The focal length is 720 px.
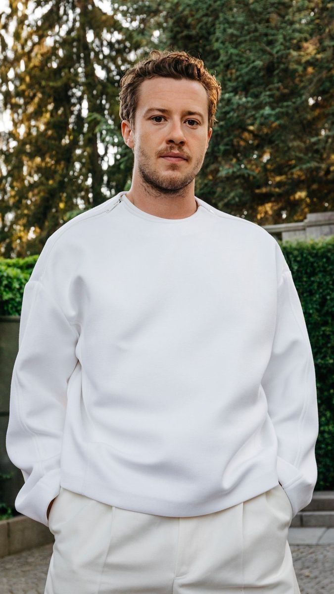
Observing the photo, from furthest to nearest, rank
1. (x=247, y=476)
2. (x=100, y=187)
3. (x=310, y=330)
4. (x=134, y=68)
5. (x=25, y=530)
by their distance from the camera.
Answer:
(x=100, y=187) → (x=310, y=330) → (x=25, y=530) → (x=134, y=68) → (x=247, y=476)

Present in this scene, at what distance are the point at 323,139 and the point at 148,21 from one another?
17.8ft

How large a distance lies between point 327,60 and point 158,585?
14.7 metres

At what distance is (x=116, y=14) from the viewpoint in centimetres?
1859

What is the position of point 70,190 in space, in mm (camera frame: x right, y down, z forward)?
(-2961, -3257, 22172)

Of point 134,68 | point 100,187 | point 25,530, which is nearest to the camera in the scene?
point 134,68

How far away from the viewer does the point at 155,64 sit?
2.23 metres

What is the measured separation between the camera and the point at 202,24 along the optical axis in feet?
51.8

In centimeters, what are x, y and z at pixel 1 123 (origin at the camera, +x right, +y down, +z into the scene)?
(-526, -550, 2298)

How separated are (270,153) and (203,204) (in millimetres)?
14212

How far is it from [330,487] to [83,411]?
201 inches

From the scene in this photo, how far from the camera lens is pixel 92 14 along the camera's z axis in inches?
866

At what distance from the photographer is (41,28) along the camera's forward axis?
73.5 ft

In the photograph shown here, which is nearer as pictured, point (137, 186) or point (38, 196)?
point (137, 186)

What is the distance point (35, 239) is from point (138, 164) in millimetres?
20497

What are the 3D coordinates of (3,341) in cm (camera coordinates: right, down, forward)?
(-134, 36, 595)

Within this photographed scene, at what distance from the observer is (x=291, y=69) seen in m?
15.3

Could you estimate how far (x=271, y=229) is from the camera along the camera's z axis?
32.4 feet

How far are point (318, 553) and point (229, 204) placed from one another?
11761 mm

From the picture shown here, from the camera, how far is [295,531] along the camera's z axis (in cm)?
566

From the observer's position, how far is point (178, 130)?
2.14 metres

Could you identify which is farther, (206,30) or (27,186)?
(27,186)

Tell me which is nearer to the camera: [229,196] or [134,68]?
[134,68]
